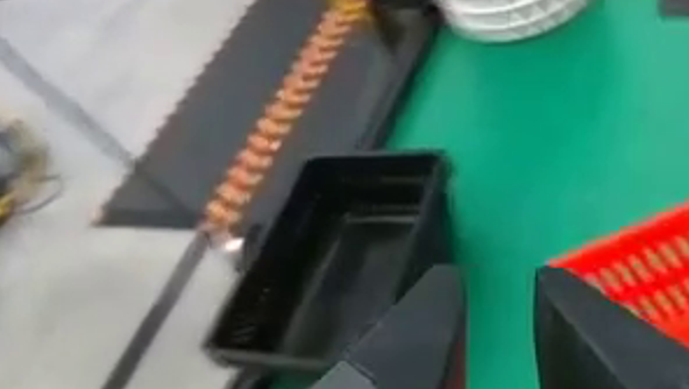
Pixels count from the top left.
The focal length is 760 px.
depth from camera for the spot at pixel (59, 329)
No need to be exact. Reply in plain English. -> That's 7 feet.
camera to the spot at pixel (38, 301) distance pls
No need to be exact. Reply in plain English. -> Estimated at 8 feet.
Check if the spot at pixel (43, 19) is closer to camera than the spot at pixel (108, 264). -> No.
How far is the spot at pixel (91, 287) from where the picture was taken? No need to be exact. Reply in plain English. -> I'd say 7 feet.
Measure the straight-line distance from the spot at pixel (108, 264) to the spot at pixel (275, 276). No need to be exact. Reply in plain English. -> My estimate is 6 feet.
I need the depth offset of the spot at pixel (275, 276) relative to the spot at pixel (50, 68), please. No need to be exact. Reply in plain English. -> I'd say -10 feet.
